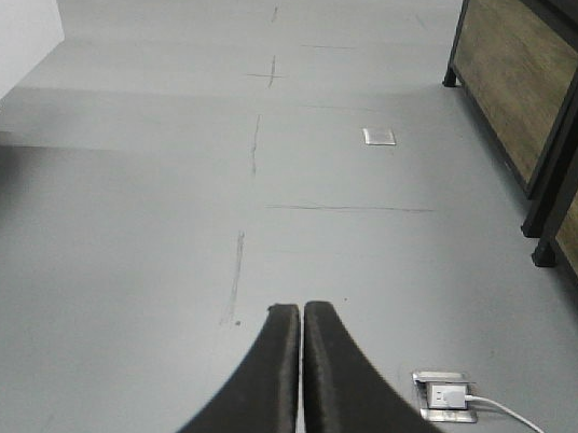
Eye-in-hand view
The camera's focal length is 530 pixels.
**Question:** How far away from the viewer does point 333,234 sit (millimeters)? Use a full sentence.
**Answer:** From where the picture was taken, point 333,234 is about 1593 mm away.

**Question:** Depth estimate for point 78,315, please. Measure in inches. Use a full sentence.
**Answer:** Point 78,315 sits 51.7 in from the camera.

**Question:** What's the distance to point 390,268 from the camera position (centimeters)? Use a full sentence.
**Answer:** The distance between the lens and point 390,268 is 147.9 cm.

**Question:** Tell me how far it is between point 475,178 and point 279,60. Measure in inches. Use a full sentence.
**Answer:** Point 475,178 and point 279,60 are 48.1 in apart.

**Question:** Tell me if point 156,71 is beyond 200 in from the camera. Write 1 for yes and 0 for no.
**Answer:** 0

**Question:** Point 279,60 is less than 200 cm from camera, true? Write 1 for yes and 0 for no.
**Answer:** 0

